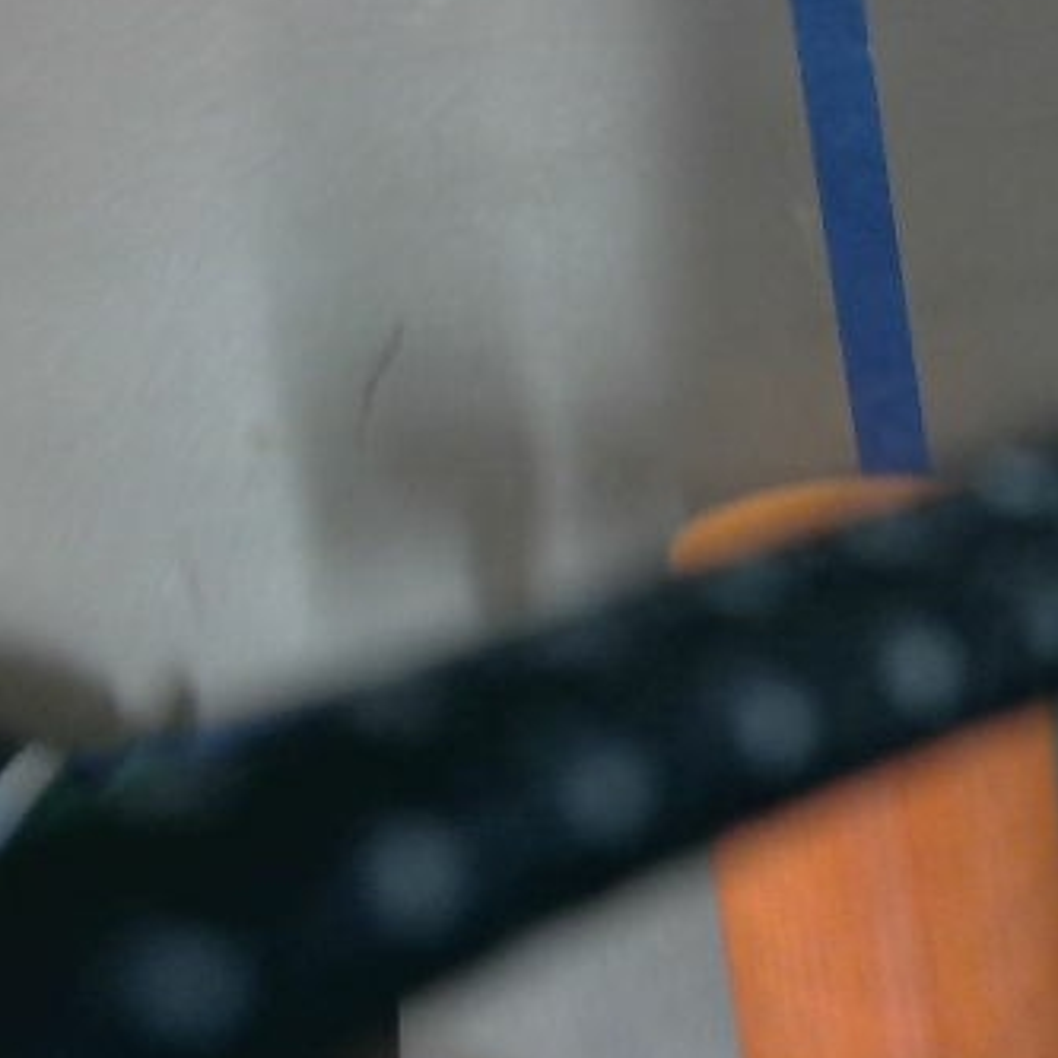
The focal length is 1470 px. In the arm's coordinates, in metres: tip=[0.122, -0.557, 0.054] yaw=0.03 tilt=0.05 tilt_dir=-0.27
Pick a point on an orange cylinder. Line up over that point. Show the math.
Orange cylinder: pixel (894, 907)
Where the gripper would land: (814, 845)
Error right in the image ≈ 0.010 m
Error up in the image ≈ -0.007 m
Image right, in the arm's axes = (cos(yaw), sin(yaw)) = (cos(0.03), sin(0.03)) = (1.000, 0.030)
Image up, in the arm's axes = (-sin(yaw), cos(yaw)) = (-0.030, 1.000)
Move = error right × image right + error up × image up = 0.010 × (1.000, 0.030) + (-0.007) × (-0.030, 1.000) = (0.010, -0.007) m
New position = tip + move = (0.122, -0.557) + (0.010, -0.007) = (0.132, -0.564) m
Distance to move = √(0.010² + (-0.007)²) = 0.012 m
Already lined up (within 0.02 m)? 0.012 < 0.02, so yes
